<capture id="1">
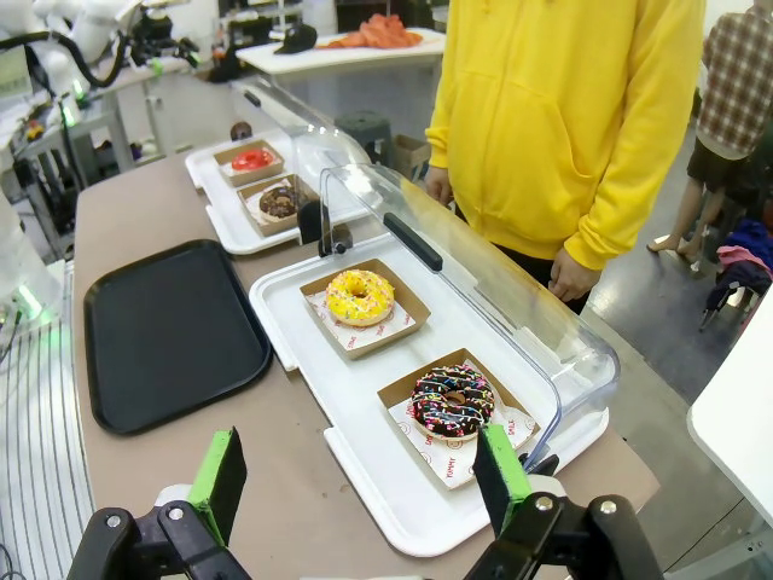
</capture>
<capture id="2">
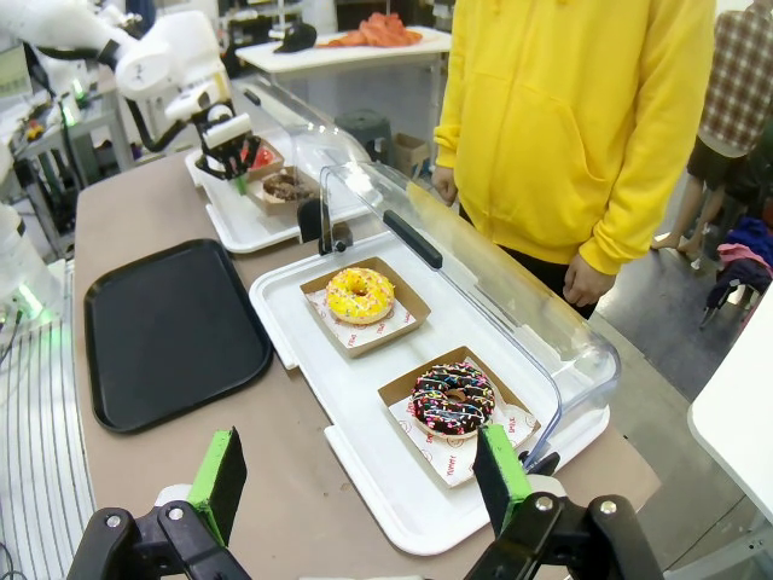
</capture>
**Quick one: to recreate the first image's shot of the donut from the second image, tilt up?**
Yes

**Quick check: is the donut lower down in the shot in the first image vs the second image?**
Yes

